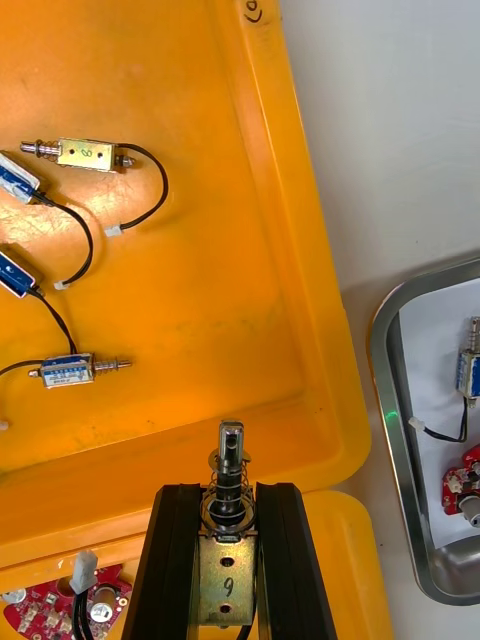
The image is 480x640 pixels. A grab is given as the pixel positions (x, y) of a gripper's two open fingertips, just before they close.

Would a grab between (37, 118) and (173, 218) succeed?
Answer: Yes

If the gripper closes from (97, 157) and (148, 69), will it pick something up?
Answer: No

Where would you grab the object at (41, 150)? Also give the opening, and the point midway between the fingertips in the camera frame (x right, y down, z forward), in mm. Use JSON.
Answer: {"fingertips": [[81, 196], [140, 119]], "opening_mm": 54, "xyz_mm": [-67, -84, 217]}

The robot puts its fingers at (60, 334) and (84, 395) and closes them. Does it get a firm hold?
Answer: Yes

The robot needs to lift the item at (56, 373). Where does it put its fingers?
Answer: [[77, 337], [88, 391]]

